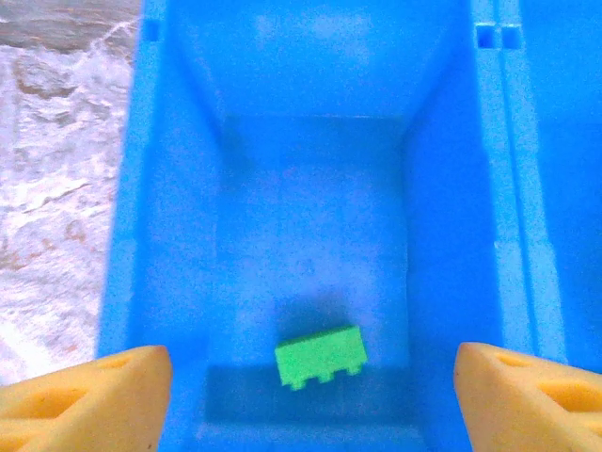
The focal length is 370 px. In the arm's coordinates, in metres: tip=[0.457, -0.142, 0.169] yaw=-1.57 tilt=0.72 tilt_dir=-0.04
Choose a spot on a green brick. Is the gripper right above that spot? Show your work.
Green brick: pixel (320, 356)
Spot straight below the gripper: (304, 345)
Error right in the image ≈ 0.009 m
Error up in the image ≈ -0.006 m
Image right, in the arm's axes = (cos(yaw), sin(yaw)) = (cos(-1.57), sin(-1.57)) = (0.001, -1.000)
Image up, in the arm's axes = (-sin(yaw), cos(yaw)) = (1.000, 0.001)
Move = error right * image right + error up * image up = 0.009 * (0.001, -1.000) + (-0.006) * (1.000, 0.001) = (-0.006, -0.009) m
New position = tip + move = (0.457, -0.142) + (-0.006, -0.009) = (0.451, -0.151) m
Distance to move = sqrt((-0.006)^2 + (-0.009)^2) = 0.011 m
Lined up (within 0.02 m)? 0.011 < 0.02, so yes
